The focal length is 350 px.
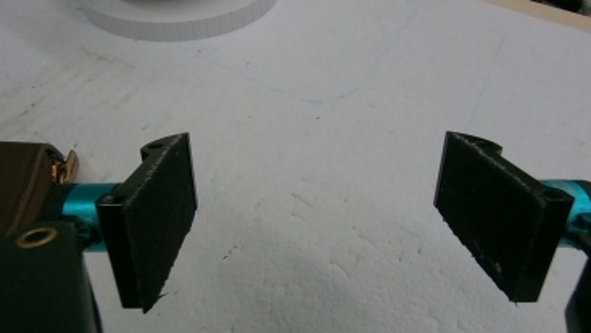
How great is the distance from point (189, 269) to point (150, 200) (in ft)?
0.261

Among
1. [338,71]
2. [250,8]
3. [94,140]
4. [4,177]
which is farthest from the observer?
[250,8]

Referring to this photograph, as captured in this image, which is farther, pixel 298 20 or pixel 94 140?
pixel 298 20

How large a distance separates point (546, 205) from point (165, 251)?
0.087 meters

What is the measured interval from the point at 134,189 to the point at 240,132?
0.415 feet

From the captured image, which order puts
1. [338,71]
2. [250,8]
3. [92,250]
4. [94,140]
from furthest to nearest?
1. [250,8]
2. [338,71]
3. [94,140]
4. [92,250]

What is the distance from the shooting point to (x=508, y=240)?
0.083 metres

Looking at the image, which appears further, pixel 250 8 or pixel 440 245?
pixel 250 8

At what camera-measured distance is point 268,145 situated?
0.639 feet

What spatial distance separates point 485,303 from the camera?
0.146 metres

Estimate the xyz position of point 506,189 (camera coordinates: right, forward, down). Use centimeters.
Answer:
(5.0, 8.3, 0.5)

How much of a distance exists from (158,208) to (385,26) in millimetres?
247

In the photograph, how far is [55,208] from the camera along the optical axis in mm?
78

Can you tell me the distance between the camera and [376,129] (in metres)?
0.206

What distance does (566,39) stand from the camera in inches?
10.76

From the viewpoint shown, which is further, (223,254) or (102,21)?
(102,21)

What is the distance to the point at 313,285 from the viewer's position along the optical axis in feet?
0.484

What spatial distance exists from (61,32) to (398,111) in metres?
0.248

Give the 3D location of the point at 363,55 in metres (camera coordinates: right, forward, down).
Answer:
(0.048, 0.250, -0.079)

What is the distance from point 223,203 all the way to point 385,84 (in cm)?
13.3

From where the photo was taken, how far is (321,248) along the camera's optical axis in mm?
158

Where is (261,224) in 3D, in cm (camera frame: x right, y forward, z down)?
(-1.6, 16.5, 2.7)

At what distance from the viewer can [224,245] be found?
0.157 metres
